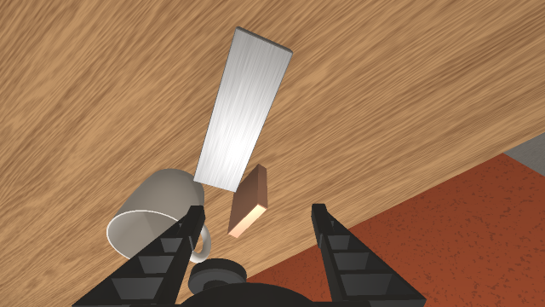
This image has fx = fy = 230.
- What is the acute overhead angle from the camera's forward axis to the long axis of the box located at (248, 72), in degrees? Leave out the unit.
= 26
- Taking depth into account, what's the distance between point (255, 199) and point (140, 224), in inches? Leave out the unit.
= 5.7
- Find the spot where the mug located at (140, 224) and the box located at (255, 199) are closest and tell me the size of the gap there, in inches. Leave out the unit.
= 1.2
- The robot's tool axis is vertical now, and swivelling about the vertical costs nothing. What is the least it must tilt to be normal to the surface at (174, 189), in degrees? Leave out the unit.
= 87
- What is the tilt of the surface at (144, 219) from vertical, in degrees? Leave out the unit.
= 6
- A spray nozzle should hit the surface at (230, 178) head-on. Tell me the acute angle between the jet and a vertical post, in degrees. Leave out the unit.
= 0
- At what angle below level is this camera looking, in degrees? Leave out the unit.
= 59
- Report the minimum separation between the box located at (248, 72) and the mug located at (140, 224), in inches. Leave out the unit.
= 0.4
